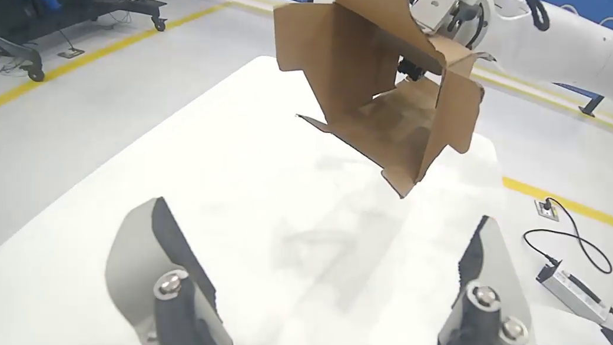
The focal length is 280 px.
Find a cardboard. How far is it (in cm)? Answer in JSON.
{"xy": [347, 46], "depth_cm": 19.2}
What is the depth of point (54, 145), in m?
1.127
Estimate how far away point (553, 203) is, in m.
1.575
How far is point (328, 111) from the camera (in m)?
0.210
